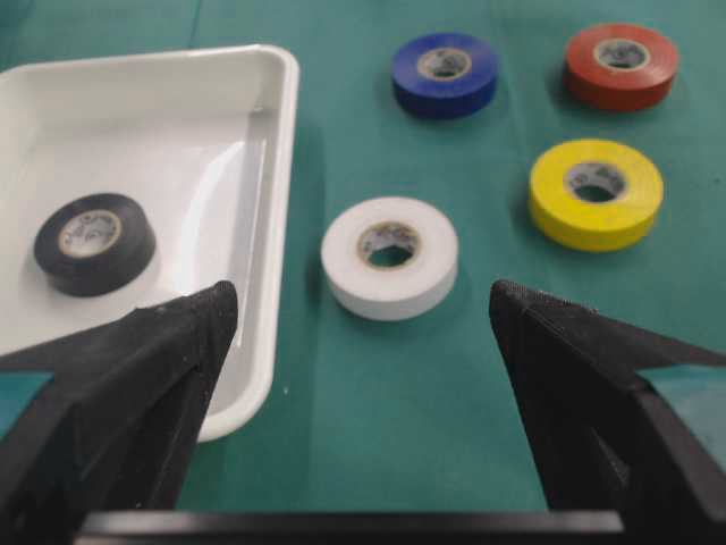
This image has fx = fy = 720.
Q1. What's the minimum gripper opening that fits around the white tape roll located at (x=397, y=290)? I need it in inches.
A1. The width of the white tape roll located at (x=397, y=290) is 2.9 inches.

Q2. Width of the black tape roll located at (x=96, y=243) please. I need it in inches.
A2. The physical width of the black tape roll located at (x=96, y=243) comes out to 2.5 inches.

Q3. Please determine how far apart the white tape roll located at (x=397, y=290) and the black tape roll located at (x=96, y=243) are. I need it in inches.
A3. The real-world distance between the white tape roll located at (x=397, y=290) and the black tape roll located at (x=96, y=243) is approximately 7.2 inches.

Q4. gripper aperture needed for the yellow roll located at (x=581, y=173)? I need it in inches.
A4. To grasp the yellow roll located at (x=581, y=173), the gripper must open about 2.8 inches.

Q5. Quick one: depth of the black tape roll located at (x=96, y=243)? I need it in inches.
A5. The camera sees the black tape roll located at (x=96, y=243) at a depth of 16.8 inches.

